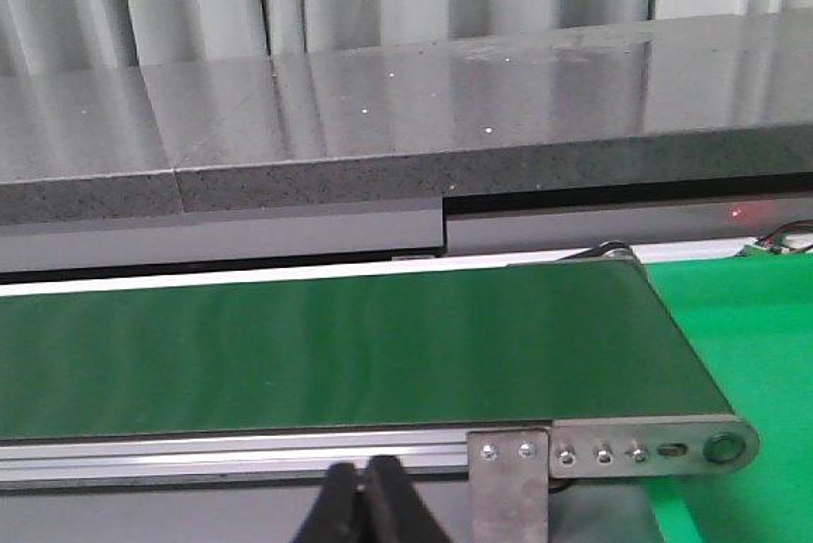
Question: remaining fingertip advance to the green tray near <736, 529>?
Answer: 0.166 m

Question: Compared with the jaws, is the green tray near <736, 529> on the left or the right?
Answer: right

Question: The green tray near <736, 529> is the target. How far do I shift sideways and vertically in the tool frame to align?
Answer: right by 0.172 m, then down by 0.131 m

